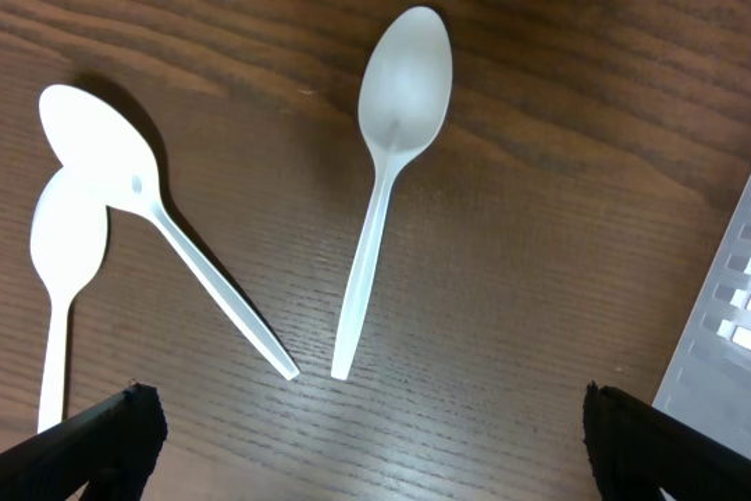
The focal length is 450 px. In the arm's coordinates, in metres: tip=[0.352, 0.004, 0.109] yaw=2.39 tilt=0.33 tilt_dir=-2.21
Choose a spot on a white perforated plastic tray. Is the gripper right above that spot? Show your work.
White perforated plastic tray: pixel (733, 390)
Going straight down, the gripper lands at: (376, 291)
Offset right in the image ≈ 0.141 m
Offset up in the image ≈ -0.030 m
Image right, in the arm's axes = (cos(yaw), sin(yaw)) = (cos(2.39), sin(2.39)) = (-0.731, 0.683)
Image up, in the arm's axes = (-sin(yaw), cos(yaw)) = (-0.683, -0.731)
Move = offset right * image right + offset up * image up = 0.141 * (-0.731, 0.683) + (-0.030) * (-0.683, -0.731) = (-0.083, 0.118) m
Target = tip + move = (0.352, 0.004) + (-0.083, 0.118) = (0.269, 0.122) m
Length of the move = sqrt((-0.083)^2 + 0.118^2) = 0.144 m
Lined up (within 0.02 m)? 0.144 >= 0.02, so no
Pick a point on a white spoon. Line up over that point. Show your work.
White spoon: pixel (68, 227)
Going straight down, the gripper lands at: (376, 291)
Offset right in the image ≈ -0.148 m
Offset up in the image ≈ 0.029 m
Image right, in the arm's axes = (cos(yaw), sin(yaw)) = (cos(2.39), sin(2.39)) = (-0.731, 0.683)
Image up, in the arm's axes = (-sin(yaw), cos(yaw)) = (-0.683, -0.731)
Move = offset right * image right + offset up * image up = -0.148 * (-0.731, 0.683) + 0.029 * (-0.683, -0.731) = (0.088, -0.122) m
Target = tip + move = (0.352, 0.004) + (0.088, -0.122) = (0.440, -0.118) m
Length of the move = sqrt(0.088^2 + (-0.122)^2) = 0.150 m
Lined up already (within 0.02 m)? 0.150 >= 0.02, so no
